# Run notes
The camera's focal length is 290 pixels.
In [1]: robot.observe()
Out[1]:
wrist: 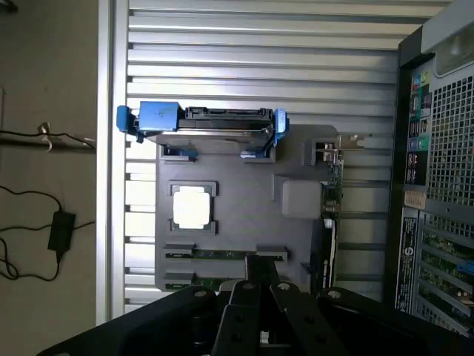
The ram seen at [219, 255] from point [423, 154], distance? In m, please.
The real-world distance between the ram seen at [219, 255] and point [423, 154] is approximately 0.253 m.

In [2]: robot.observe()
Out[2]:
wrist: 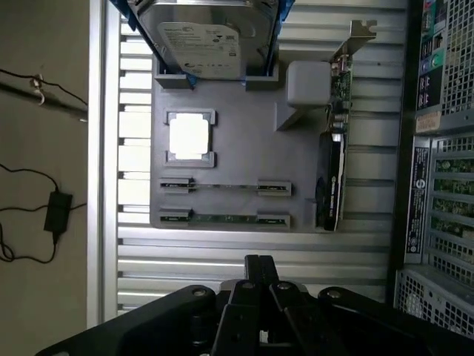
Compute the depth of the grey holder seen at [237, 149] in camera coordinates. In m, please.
The range from the camera to the grey holder seen at [237, 149] is 0.333 m.

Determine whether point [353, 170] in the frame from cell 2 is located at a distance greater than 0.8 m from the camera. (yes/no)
No

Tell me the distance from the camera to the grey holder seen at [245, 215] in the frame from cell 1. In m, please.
From where the picture was taken, the grey holder seen at [245, 215] in the frame from cell 1 is about 0.353 m away.

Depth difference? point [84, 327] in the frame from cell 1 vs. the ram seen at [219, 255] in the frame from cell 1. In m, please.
How much farther point [84, 327] in the frame from cell 1 is than the ram seen at [219, 255] in the frame from cell 1 from the camera: 0.891 m.

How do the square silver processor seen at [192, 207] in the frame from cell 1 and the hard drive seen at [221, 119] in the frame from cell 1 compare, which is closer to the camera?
Weighing the square silver processor seen at [192, 207] in the frame from cell 1 against the hard drive seen at [221, 119] in the frame from cell 1 for camera distance, the nearer is the hard drive.

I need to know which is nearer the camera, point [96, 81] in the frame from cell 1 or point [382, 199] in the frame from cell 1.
The nearer to the camera, of point [96, 81] in the frame from cell 1 and point [382, 199] in the frame from cell 1, is point [382, 199] in the frame from cell 1.

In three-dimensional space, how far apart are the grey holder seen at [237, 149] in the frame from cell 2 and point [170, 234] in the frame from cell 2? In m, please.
The real-world distance between the grey holder seen at [237, 149] in the frame from cell 2 and point [170, 234] in the frame from cell 2 is approximately 0.128 m.

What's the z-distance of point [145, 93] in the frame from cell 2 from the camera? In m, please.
Judging by eye, point [145, 93] in the frame from cell 2 is 0.341 m from the camera.

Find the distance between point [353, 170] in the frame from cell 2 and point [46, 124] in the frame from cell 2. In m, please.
A string stretched from point [353, 170] in the frame from cell 2 to point [46, 124] in the frame from cell 2 would measure 1.271 m.

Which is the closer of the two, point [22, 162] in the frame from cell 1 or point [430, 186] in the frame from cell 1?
Comparing point [22, 162] in the frame from cell 1 with point [430, 186] in the frame from cell 1, the nearer to the camera is point [430, 186] in the frame from cell 1.

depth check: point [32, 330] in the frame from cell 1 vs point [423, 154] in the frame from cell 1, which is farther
Of point [32, 330] in the frame from cell 1 and point [423, 154] in the frame from cell 1, the more remote from the camera is point [32, 330] in the frame from cell 1.

